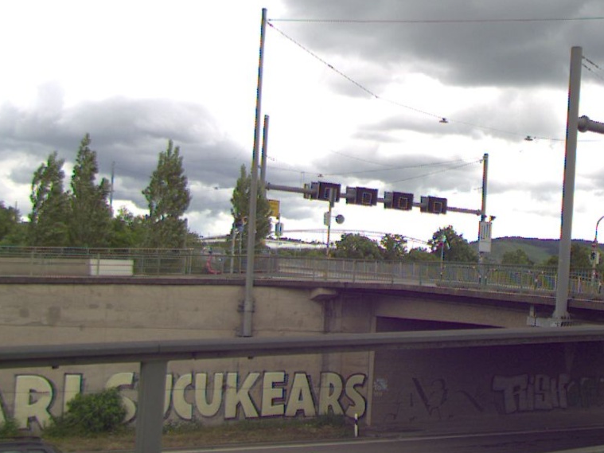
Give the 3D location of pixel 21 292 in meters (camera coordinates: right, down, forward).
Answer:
(-10.91, 2.52, 32.05)

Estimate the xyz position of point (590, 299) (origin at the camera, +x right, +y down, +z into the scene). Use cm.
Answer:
(893, 217, 2347)

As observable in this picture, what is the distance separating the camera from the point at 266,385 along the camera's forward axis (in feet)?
118

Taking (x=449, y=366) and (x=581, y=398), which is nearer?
(x=449, y=366)

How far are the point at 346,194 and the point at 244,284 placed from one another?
2416 centimetres

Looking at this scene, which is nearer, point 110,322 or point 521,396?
point 110,322

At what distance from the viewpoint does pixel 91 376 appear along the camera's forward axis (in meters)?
33.0

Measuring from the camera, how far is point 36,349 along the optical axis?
3219 centimetres

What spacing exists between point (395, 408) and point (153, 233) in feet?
56.0

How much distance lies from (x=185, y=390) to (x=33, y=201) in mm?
15072

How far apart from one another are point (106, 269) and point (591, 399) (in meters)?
28.8

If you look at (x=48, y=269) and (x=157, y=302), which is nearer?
(x=157, y=302)

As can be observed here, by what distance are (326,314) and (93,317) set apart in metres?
10.6

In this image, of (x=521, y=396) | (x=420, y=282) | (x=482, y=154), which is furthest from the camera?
(x=482, y=154)

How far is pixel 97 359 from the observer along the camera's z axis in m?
33.1

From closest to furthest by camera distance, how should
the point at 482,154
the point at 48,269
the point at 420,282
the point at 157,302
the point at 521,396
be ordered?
1. the point at 420,282
2. the point at 157,302
3. the point at 48,269
4. the point at 521,396
5. the point at 482,154

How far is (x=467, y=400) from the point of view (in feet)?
133

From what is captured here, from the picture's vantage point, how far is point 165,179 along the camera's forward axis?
45707mm

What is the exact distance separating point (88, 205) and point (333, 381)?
69.6 ft

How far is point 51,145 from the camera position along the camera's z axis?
44.5 metres

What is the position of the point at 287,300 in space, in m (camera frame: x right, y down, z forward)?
(-0.60, 3.32, 36.63)

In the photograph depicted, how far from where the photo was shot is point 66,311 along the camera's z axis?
3264 cm

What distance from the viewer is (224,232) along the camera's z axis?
48.2 metres
